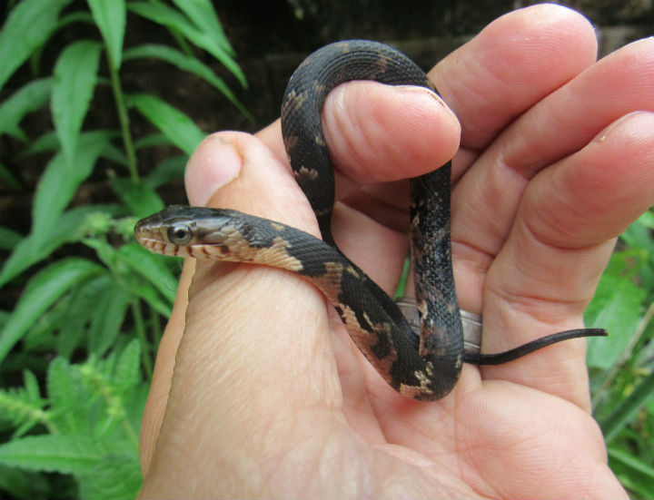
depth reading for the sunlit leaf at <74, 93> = 10.8 inches
